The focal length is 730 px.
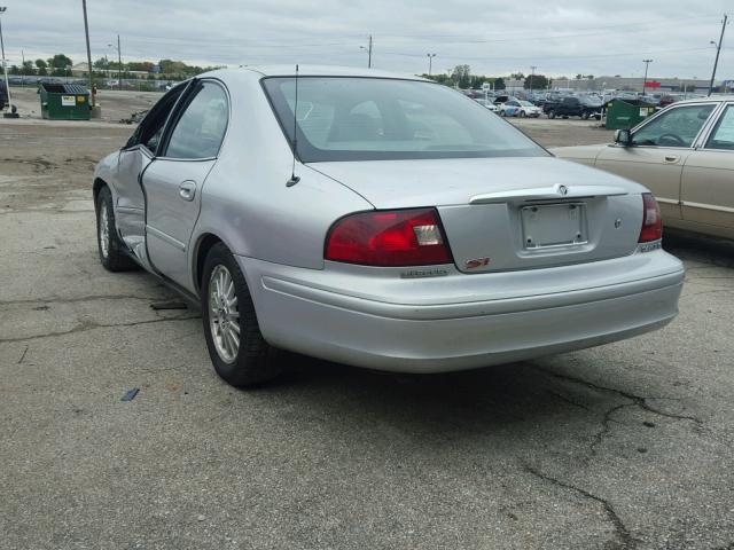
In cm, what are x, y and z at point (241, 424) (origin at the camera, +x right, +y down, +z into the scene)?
(-56, 67, 328)

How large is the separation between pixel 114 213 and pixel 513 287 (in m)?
3.67

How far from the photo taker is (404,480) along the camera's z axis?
2.83 m

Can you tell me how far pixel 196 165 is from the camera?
3939mm

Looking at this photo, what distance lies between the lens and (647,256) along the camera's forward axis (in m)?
3.47

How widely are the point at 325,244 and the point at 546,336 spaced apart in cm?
98

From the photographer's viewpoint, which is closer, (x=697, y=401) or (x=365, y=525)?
(x=365, y=525)

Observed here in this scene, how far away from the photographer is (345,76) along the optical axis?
405 cm

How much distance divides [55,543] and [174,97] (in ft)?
10.4

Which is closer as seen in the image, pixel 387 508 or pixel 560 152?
pixel 387 508

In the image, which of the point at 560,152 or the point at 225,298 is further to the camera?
the point at 560,152

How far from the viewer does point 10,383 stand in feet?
12.1

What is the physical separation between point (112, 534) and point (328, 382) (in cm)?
151

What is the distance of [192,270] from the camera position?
393 cm

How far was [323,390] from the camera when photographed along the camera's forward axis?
12.1ft

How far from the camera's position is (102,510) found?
8.50 ft

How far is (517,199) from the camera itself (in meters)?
2.95

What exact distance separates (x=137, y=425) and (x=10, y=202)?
7535 mm

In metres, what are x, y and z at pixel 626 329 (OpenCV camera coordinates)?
(1.16, 0.24, 3.26)

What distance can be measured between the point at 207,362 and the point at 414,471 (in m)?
1.60

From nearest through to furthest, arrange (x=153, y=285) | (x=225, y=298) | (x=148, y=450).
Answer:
(x=148, y=450), (x=225, y=298), (x=153, y=285)

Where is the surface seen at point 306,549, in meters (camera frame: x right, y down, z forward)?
(-0.20, 0.90, 2.40)

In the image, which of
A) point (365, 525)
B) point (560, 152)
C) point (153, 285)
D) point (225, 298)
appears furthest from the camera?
point (560, 152)
